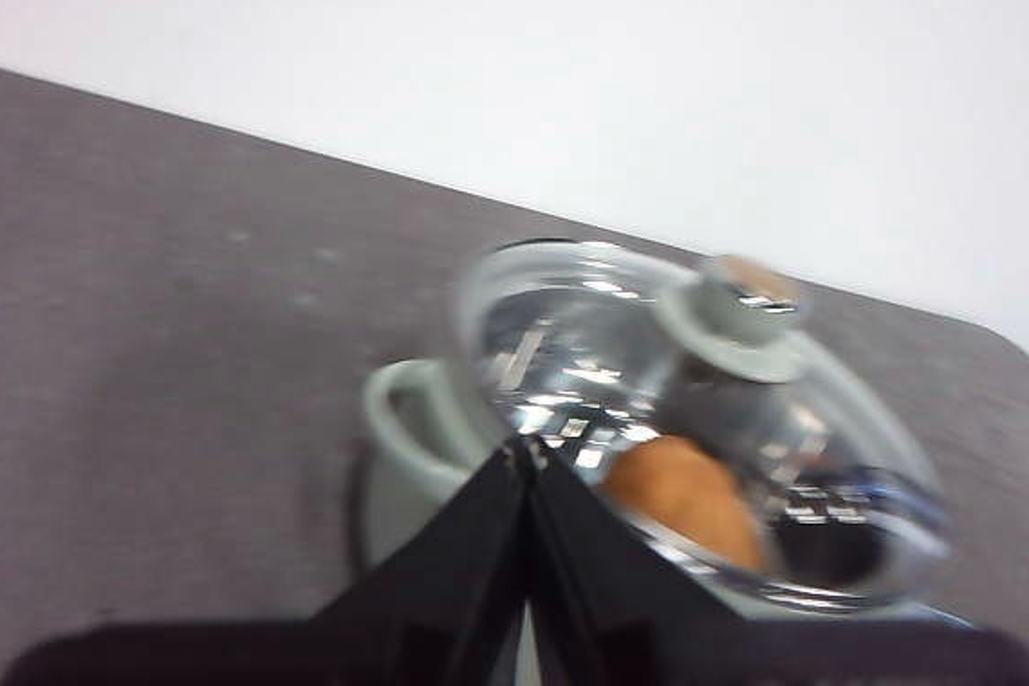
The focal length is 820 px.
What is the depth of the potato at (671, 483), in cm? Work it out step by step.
True span ~ 7.1 cm
Endpoints: (618, 457), (761, 527)
Apparent span = sqrt((761 - 618)**2 + (527 - 457)**2) = 159 px
Depth = focal length * true span / apparent span = 820 * 7.1 / 159 = 36.6 cm
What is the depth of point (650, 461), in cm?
38.2
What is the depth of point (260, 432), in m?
0.443
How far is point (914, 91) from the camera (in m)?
0.875
